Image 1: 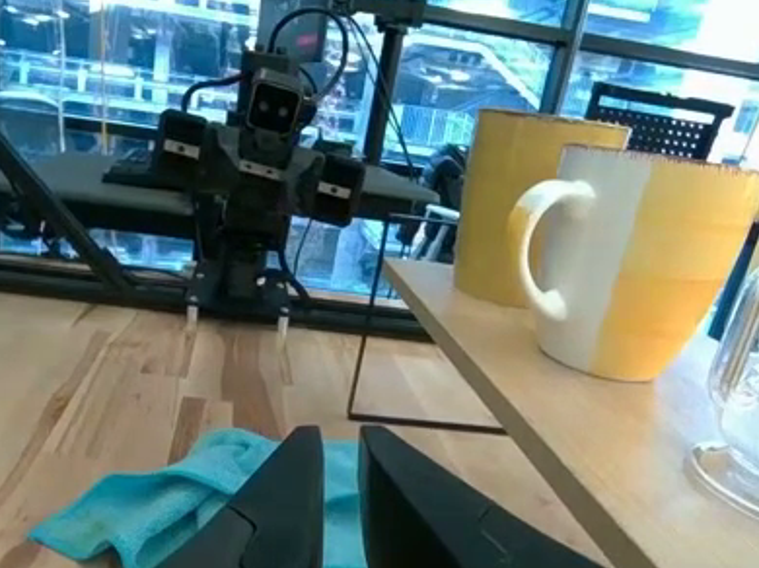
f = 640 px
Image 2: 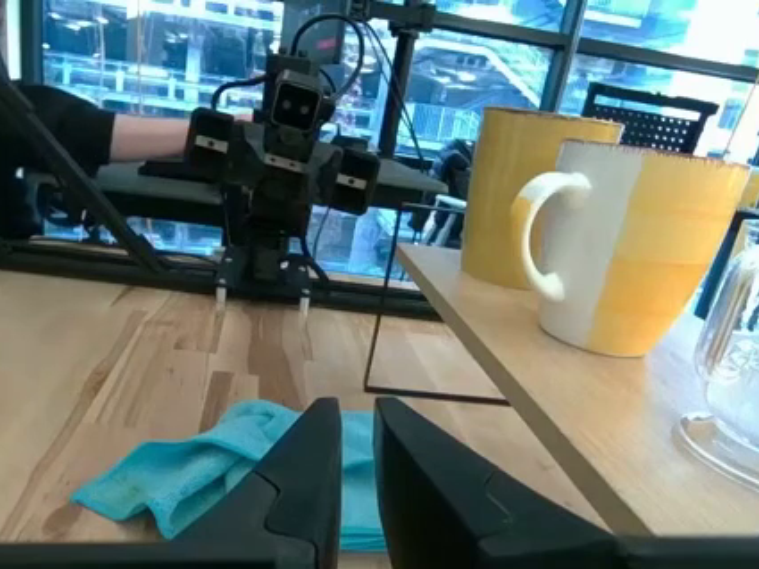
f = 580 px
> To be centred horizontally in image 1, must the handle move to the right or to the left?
Left.
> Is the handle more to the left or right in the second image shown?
Right.
